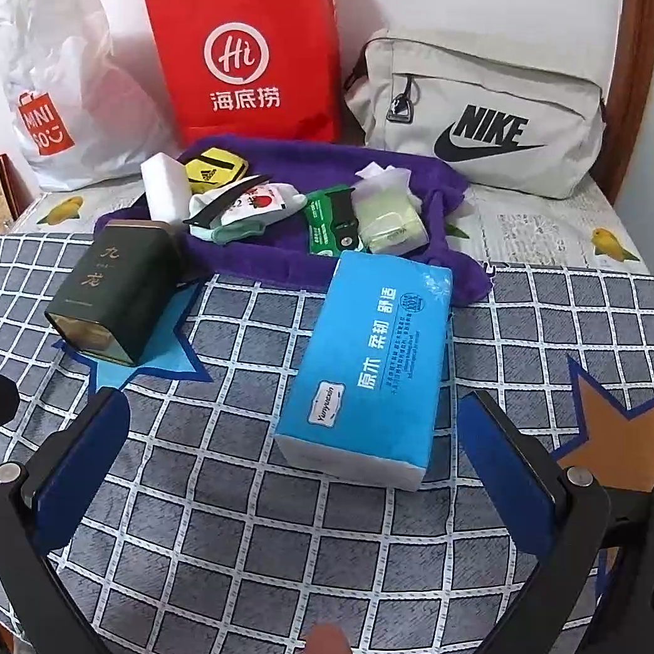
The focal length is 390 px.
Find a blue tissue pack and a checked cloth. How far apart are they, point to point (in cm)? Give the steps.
Blue tissue pack: pixel (368, 362), depth ≈ 22.1 cm
Checked cloth: pixel (261, 537), depth ≈ 20.2 cm
Offset in the image plane ≈ 13.0 cm
Depth offset = 22.1 - 20.2 = 1.9 cm
Straight-line distance = √(offset in the image plane² + depth offset²) = √(13.0² + 1.9²) = 13.1 cm
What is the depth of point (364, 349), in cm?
22.8
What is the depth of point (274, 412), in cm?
26.8
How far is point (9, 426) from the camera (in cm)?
25.6
